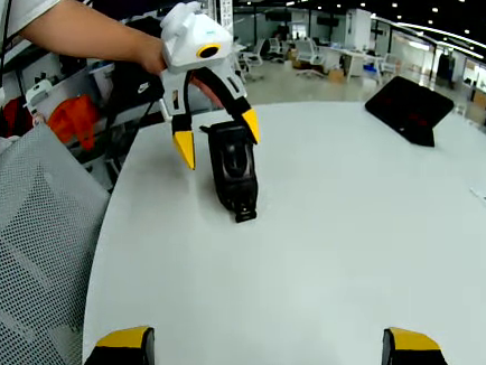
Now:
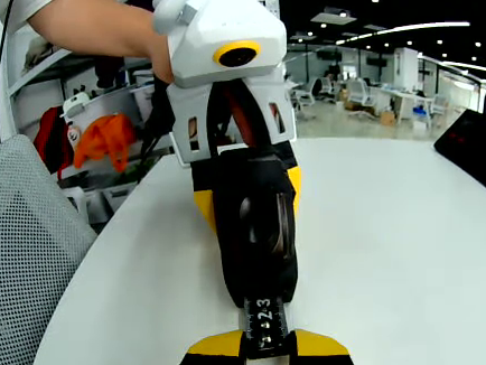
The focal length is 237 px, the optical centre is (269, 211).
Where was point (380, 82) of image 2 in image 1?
[330, 41]
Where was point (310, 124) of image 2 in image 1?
[258, 84]
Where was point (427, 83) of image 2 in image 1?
[379, 42]
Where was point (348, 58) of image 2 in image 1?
[298, 18]
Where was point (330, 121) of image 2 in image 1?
[278, 80]
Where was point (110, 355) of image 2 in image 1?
[154, 258]
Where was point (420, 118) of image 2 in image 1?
[370, 75]
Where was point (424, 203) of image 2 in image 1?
[346, 150]
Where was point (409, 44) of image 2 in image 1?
[362, 5]
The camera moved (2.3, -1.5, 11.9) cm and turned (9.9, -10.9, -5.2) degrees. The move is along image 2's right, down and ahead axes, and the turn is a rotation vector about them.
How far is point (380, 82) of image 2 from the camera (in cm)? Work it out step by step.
Match in image 1: (330, 41)
Lens distortion: too large to triangulate
Estimated depth ≈ 447.0 cm
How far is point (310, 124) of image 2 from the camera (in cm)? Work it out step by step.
Match in image 1: (258, 84)
Lens distortion: too large to triangulate
Estimated depth ≈ 348.6 cm
